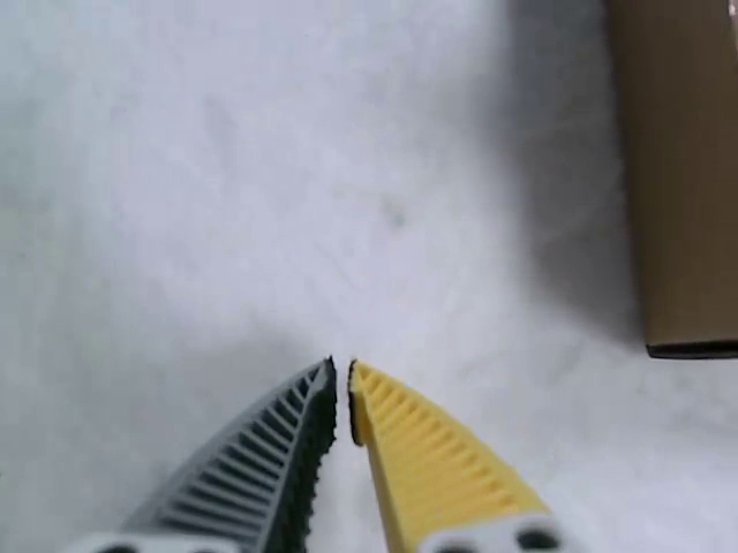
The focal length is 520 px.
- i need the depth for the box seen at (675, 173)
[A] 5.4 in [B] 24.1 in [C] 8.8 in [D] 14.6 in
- A
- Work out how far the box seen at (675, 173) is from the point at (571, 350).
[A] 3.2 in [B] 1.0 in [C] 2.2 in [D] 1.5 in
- C
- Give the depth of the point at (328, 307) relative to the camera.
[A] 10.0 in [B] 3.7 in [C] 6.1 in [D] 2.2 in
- C
